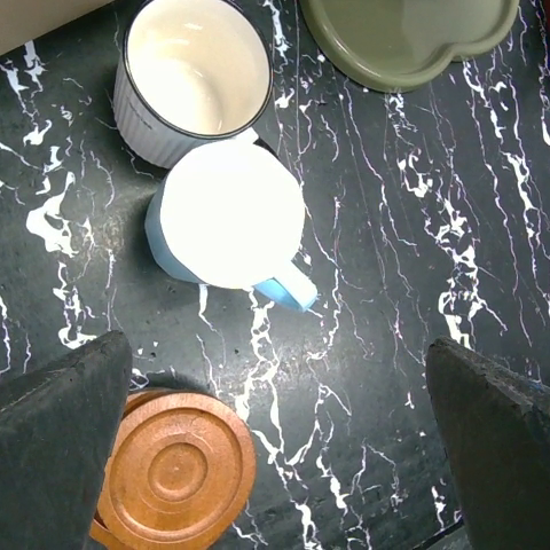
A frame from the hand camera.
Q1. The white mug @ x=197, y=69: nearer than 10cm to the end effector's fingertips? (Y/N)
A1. N

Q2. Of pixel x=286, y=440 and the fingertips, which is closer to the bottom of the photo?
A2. pixel x=286, y=440

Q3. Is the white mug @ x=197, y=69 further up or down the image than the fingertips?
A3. up

